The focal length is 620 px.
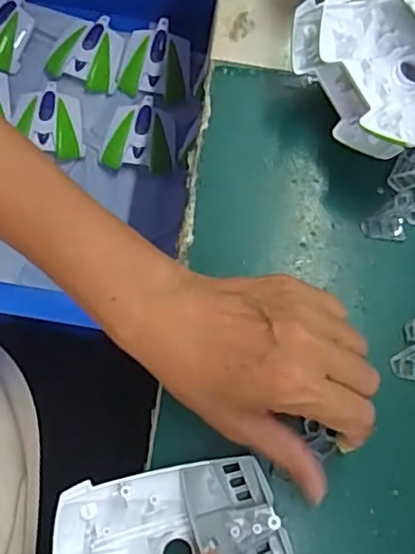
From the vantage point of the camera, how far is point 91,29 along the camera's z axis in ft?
2.613

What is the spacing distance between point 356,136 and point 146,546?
10.23 inches

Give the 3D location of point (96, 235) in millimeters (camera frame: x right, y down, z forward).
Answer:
(-56, -21, 313)

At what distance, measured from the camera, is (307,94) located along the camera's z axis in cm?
40.0

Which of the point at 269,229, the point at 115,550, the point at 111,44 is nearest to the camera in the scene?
the point at 115,550

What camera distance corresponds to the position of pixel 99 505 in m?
0.324

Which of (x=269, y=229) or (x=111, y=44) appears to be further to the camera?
(x=111, y=44)

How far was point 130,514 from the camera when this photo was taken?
328 millimetres

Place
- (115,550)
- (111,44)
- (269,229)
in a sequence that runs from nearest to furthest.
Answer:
(115,550)
(269,229)
(111,44)

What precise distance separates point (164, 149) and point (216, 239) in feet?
1.397

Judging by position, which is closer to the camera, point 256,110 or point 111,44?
point 256,110

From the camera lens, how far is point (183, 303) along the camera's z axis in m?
0.307

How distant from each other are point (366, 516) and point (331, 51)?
0.260 metres

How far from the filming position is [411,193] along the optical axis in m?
0.382

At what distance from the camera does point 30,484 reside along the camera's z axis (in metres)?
0.440

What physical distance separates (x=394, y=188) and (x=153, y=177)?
438 millimetres

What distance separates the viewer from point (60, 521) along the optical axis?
0.315m

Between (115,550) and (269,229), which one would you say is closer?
(115,550)

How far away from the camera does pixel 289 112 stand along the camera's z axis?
398mm

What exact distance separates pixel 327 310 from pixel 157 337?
0.293 feet

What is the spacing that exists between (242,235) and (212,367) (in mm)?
110

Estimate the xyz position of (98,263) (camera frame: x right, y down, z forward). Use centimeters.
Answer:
(-5.3, -0.7, 30.8)

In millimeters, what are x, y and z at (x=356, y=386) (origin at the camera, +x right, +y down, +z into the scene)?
(73, 53, 304)
